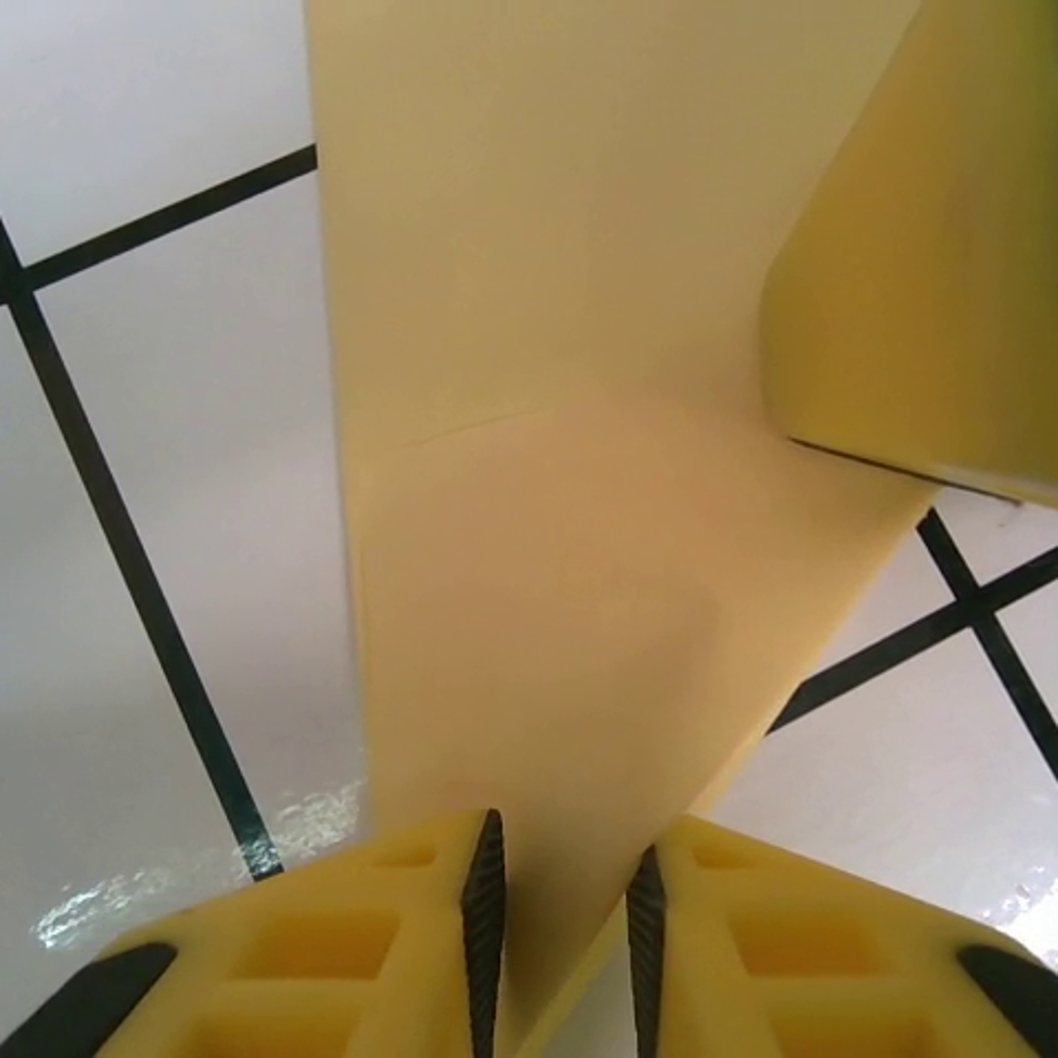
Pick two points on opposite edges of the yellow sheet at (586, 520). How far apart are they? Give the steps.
Actual size ~ 7.8 cm
Opposite edges: (349, 529), (922, 508)
Size in pixels = sqrt((922 - 349)**2 + (529 - 508)**2) = 573 px
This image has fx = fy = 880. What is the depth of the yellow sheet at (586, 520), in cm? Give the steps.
Depth = focal length * actual size / size in pixels = 880 * 7.8 / 573 = 12.0 cm
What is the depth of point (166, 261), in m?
0.123
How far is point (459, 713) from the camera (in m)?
0.113
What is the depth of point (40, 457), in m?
0.118
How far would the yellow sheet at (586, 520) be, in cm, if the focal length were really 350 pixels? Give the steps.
Depth = focal length * actual size / size in pixels = 350 * 7.8 / 573 = 4.8 cm
